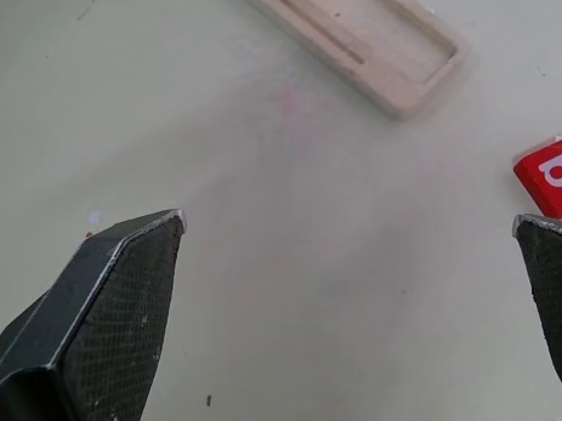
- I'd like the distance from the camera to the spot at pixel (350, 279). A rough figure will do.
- 18 centimetres.
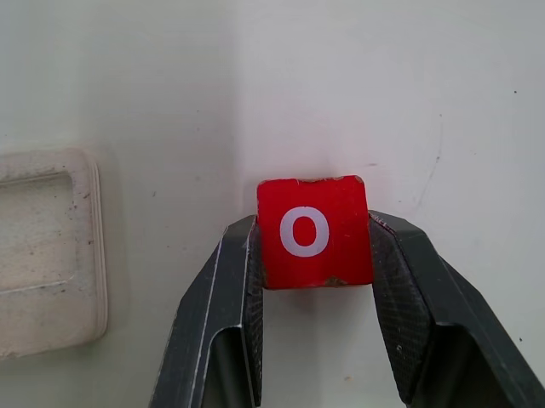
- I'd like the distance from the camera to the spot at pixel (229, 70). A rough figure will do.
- 11 centimetres.
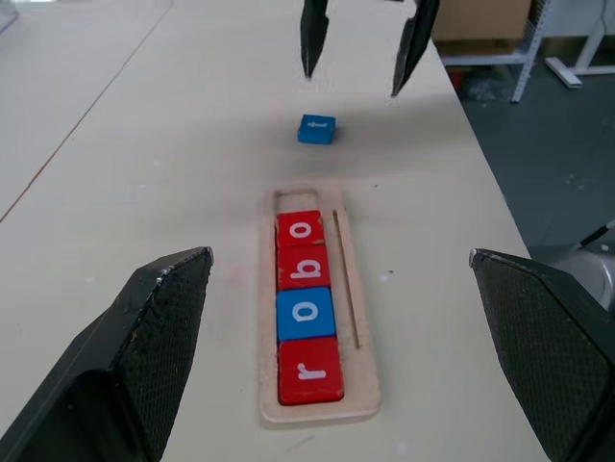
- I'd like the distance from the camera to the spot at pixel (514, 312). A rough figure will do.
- 8 centimetres.
